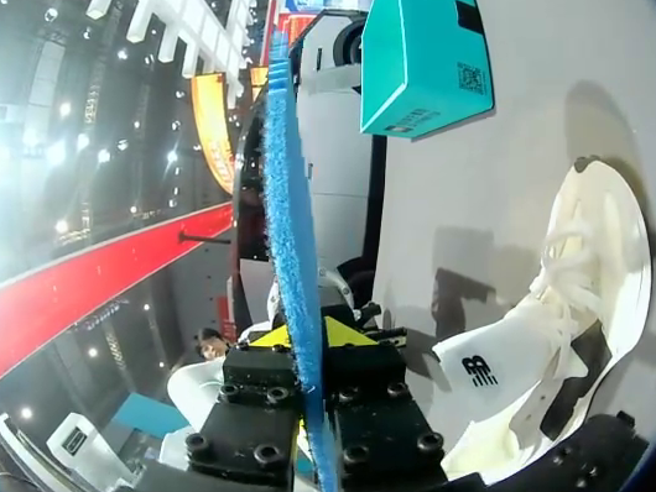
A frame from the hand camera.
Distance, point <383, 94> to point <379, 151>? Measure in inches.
81.5
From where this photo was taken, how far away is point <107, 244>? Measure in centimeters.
361.9
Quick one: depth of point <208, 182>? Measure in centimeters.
560.5
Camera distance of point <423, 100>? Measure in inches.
12.2
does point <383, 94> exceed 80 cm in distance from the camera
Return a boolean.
false
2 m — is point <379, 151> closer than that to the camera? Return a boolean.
false
